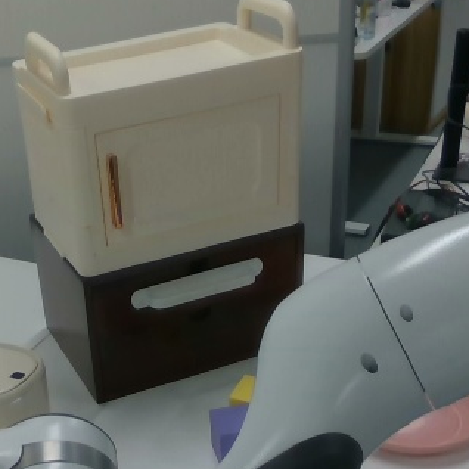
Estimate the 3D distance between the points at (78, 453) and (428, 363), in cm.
23.5
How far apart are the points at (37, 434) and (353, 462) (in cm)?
21.6
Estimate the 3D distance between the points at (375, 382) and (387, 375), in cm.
0.8
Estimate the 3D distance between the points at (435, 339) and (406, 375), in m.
0.027
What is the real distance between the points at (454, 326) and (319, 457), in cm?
10.8
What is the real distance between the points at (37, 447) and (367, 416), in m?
0.220
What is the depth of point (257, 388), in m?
0.553
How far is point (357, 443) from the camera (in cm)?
53.5
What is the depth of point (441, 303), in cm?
51.5
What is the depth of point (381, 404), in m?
0.534
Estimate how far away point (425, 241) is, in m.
0.536
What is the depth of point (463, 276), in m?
0.514
